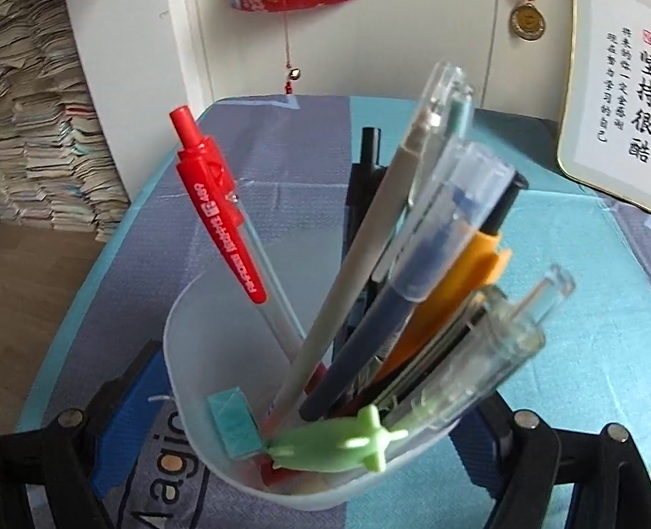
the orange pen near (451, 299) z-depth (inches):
2.8
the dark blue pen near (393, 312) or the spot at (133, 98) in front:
dark blue pen near (393, 312)
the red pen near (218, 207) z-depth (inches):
2.9
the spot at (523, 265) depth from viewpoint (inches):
8.5
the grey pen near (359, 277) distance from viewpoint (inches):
3.0
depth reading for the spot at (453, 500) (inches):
4.9
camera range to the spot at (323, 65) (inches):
21.5
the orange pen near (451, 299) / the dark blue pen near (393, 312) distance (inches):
0.5
